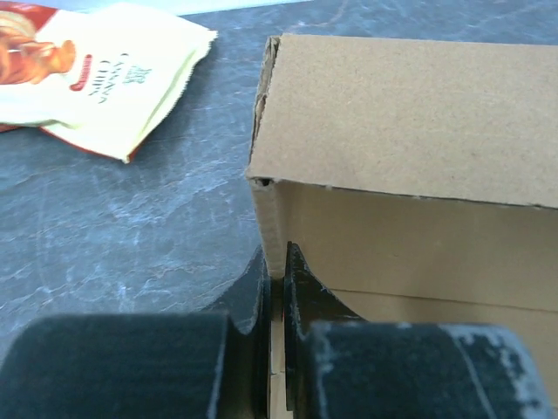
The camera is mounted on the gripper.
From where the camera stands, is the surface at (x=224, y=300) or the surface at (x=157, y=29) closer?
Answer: The surface at (x=224, y=300).
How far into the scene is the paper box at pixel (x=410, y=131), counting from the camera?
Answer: 8.7 cm.
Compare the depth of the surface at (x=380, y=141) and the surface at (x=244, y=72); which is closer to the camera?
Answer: The surface at (x=380, y=141).
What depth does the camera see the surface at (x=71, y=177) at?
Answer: 30.3 cm.
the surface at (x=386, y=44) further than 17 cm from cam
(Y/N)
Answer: N.
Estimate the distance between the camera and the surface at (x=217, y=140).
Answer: 31.5 cm.
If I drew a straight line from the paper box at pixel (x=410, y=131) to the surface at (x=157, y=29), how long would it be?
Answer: 34.7 cm.
